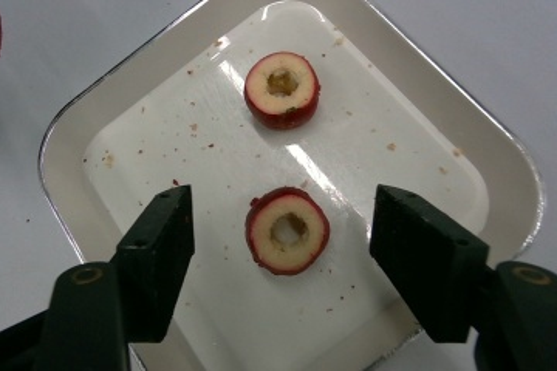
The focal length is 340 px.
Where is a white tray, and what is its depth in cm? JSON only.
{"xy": [158, 130], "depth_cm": 15.2}
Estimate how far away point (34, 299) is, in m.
0.15
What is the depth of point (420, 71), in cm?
12.6
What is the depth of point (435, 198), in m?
0.13
